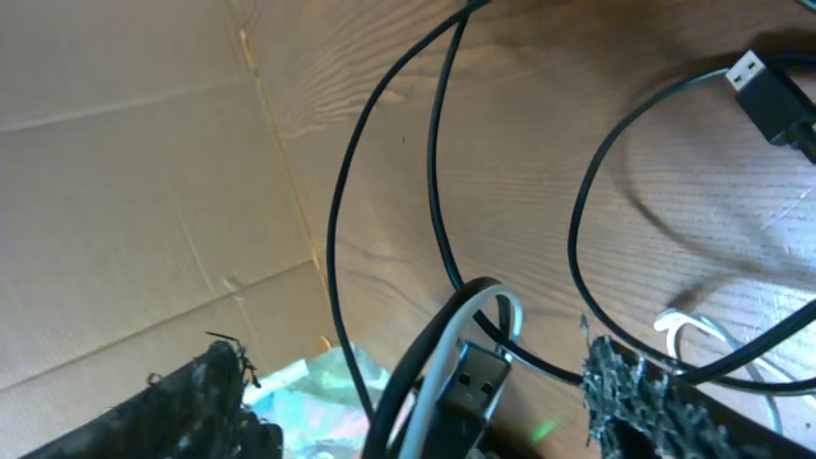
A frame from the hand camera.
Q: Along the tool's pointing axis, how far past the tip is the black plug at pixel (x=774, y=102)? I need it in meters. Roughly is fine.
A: 0.10
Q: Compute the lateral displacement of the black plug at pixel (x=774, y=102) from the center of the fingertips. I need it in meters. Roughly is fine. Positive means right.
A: 0.14
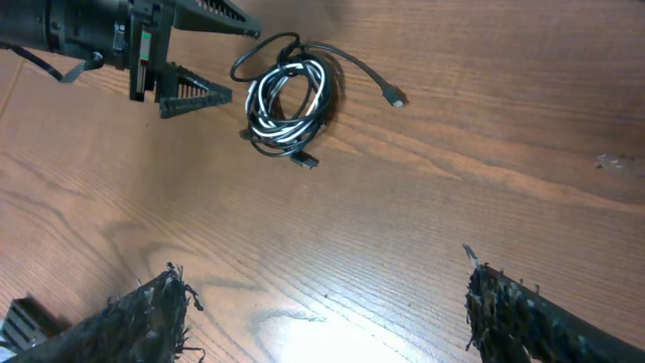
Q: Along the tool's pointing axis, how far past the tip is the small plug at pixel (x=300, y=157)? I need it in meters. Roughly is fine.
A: 0.29
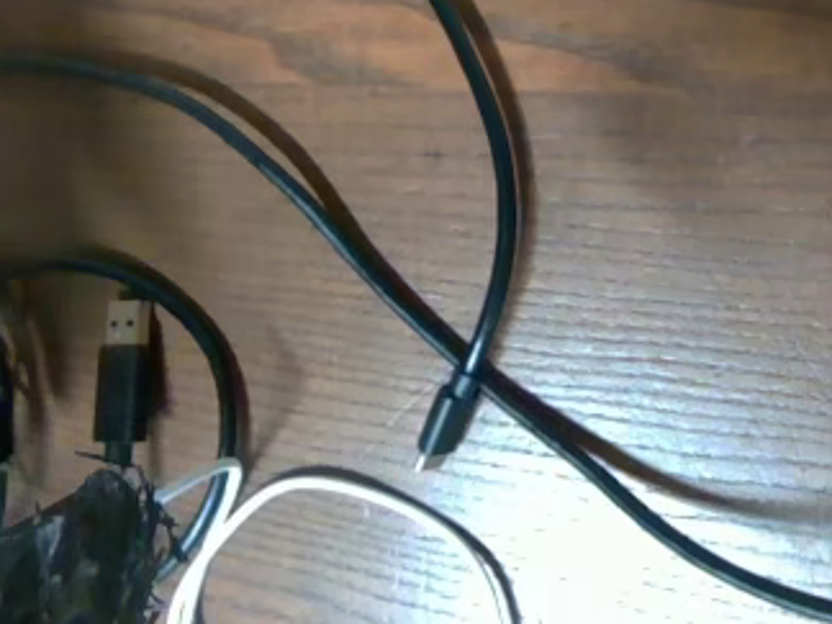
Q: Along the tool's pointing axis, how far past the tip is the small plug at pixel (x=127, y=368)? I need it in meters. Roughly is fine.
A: 0.12
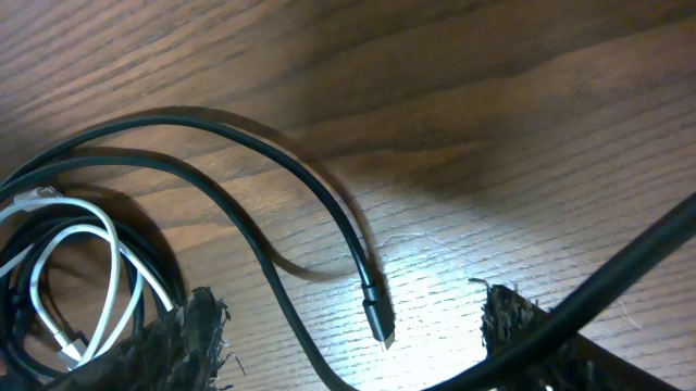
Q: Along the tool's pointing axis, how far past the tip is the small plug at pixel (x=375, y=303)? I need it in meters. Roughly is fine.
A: 0.04
